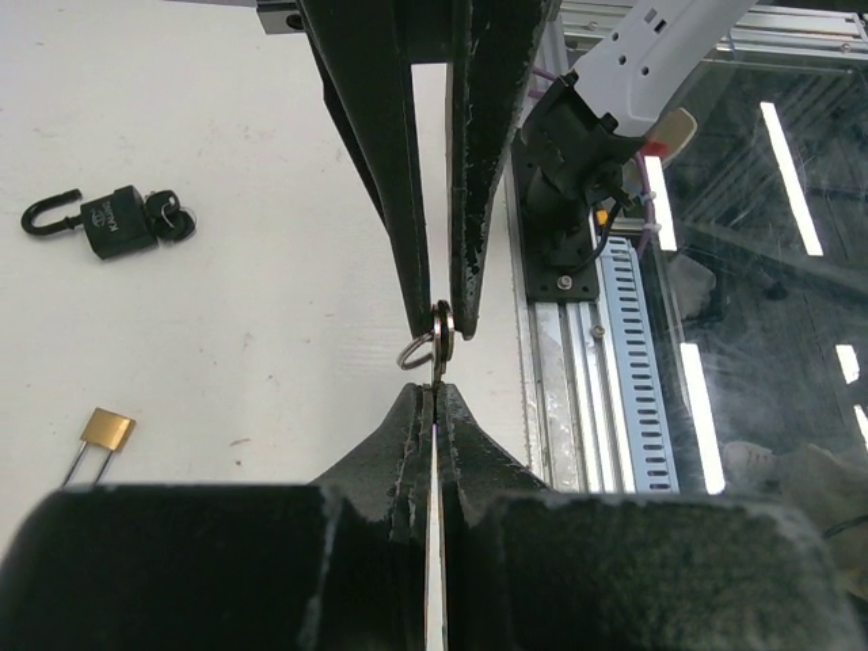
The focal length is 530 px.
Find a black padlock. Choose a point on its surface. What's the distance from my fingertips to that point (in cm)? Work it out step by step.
Where the fingertips would meet: at (434, 395), depth ≈ 14.9 cm
Black padlock: at (118, 223), depth ≈ 45.0 cm
Ahead = object depth − fingertip depth = 45.0 − 14.9 = 30.1 cm
Right of the fingertips ≈ -27.0 cm
Down from the fingertips ≈ -11.0 cm
Straight-line distance = √(ahead² + right² + down²) = √(30.1² + (-27.0)² + (-11.0)²) = 41.9 cm
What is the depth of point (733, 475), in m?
0.46
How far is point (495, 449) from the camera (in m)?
0.10
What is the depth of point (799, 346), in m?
0.51
